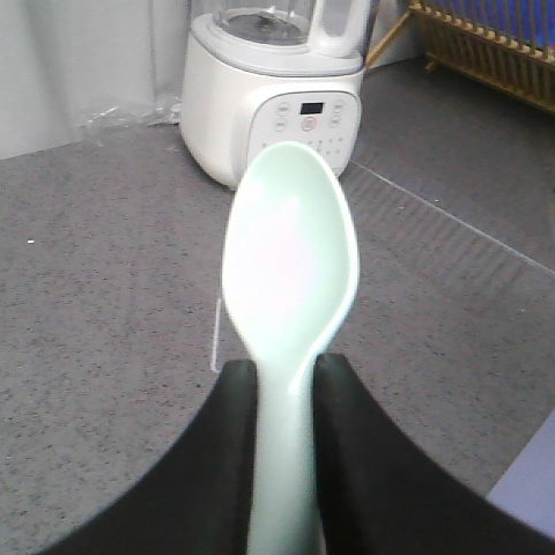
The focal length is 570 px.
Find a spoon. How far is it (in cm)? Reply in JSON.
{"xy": [290, 257], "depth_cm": 16.8}
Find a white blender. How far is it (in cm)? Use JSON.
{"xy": [275, 66], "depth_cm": 63.0}
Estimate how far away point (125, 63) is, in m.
0.78
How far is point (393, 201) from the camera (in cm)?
77.3
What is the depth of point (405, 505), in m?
0.07
